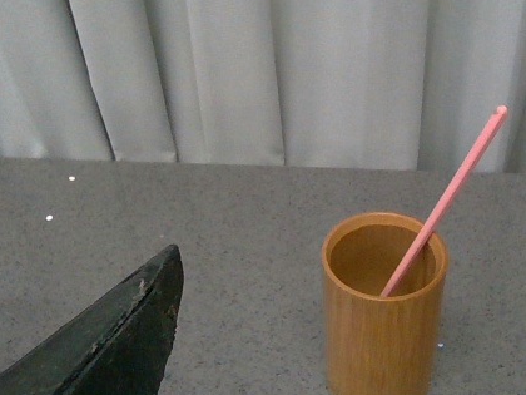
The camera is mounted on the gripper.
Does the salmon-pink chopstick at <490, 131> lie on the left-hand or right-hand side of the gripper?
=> right
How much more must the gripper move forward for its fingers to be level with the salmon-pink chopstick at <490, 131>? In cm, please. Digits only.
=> 19.8
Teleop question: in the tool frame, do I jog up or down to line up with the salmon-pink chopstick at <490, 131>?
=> down
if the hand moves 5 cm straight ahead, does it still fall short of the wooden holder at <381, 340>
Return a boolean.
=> true
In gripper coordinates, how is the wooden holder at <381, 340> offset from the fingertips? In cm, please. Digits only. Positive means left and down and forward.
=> -1.9, 18.2, 12.5
